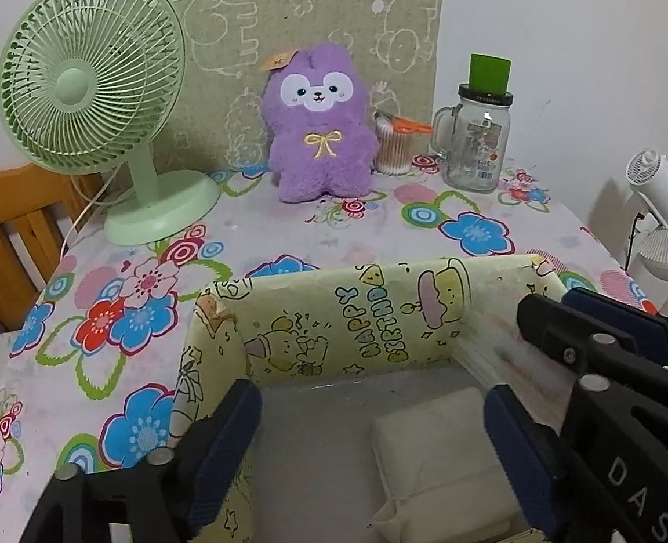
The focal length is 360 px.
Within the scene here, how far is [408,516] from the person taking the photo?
142mm

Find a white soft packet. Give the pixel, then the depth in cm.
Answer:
(442, 471), 15.7 cm

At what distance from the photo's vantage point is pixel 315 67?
0.42 m

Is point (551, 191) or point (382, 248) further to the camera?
point (551, 191)

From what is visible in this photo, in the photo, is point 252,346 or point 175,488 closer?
point 175,488

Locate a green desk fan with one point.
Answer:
(94, 77)

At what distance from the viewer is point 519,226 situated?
0.39 meters

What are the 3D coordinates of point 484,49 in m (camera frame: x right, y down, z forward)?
(0.227, -0.359, 0.451)

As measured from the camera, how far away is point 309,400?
0.22 m

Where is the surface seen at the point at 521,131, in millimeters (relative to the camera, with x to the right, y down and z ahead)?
(331, -259, 545)

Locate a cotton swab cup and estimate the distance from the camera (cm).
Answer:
(395, 147), 46.8 cm

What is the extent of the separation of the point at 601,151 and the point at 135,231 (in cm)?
84.8

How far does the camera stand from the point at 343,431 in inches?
8.02

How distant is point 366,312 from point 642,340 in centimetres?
13.8

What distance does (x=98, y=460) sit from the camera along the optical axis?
19.1cm

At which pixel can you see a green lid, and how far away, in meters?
(490, 73), 0.358 meters

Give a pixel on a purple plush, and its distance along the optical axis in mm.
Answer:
(317,129), 402 mm

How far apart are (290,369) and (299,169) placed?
0.883ft

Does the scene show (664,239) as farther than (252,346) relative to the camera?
Yes

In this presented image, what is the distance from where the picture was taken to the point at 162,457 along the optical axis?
0.07 meters

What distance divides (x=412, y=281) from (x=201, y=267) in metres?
0.24

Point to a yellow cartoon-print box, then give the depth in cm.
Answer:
(343, 315), 19.1 cm

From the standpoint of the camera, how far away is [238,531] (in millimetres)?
125
